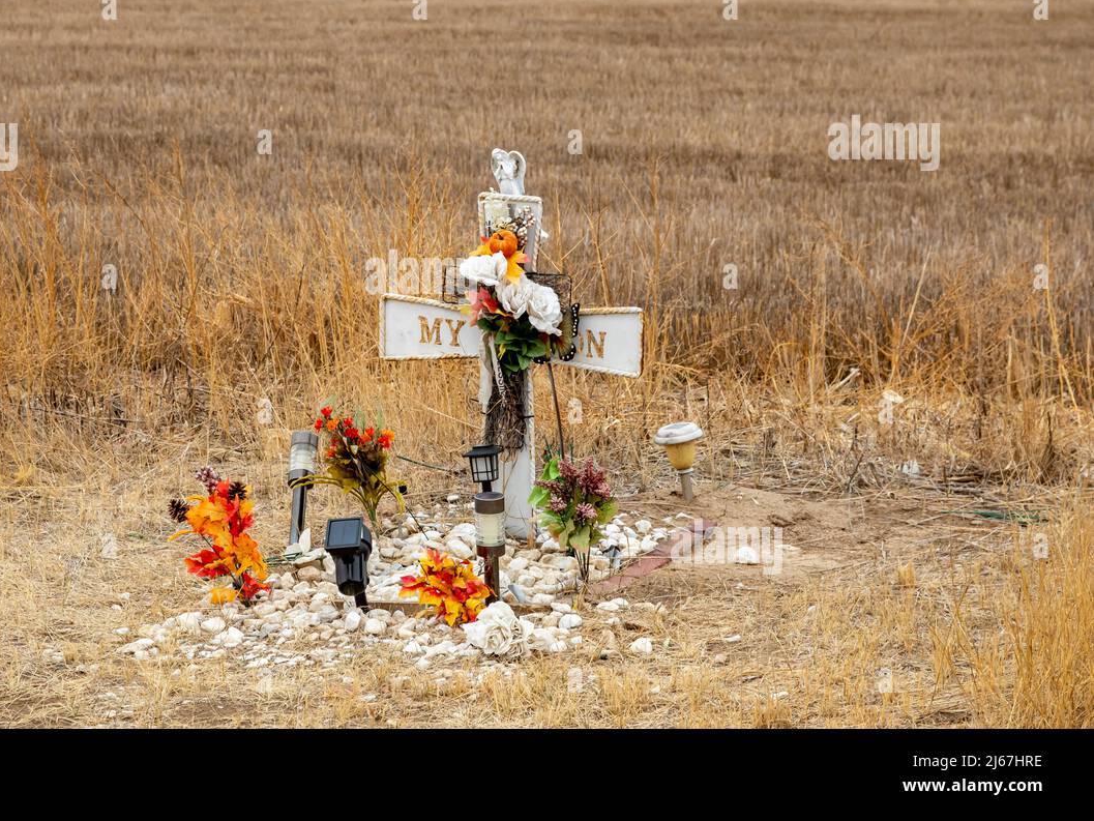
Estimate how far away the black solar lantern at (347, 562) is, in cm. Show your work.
Edge pixels: (362, 518), (355, 603)
Real size ≈ 25.7 cm
Size in the image = √((362 − 355)² + (603 − 518)²) = 85 px
Focal length ≈ 1440 px
Distance from the camera = focal length × real size / size in the image = 1440 × 25.7 / 85 = 435.4 cm
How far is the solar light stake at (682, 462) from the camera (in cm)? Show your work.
Edge pixels: (658, 429), (693, 498)
Real size ≈ 27.8 cm
Size in the image = √((693 − 658)² + (498 − 429)²) = 77 px
Distance from the camera = focal length × real size / size in the image = 1440 × 27.8 / 77 = 519.9 cm
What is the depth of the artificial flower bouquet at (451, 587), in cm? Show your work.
Edge pixels: (417, 563), (486, 607)
Real size ≈ 24.6 cm
Size in the image = √((486 − 417)² + (607 − 563)²) = 82 px
Distance from the camera = focal length × real size / size in the image = 1440 × 24.6 / 82 = 432.0 cm
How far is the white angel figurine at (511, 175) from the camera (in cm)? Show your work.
Edge pixels: (509, 150), (509, 195)
Real size ≈ 15.0 cm
Size in the image = 195 − 150 = 45 px
Distance from the camera = focal length × real size / size in the image = 1440 × 15.0 / 45 = 480.0 cm
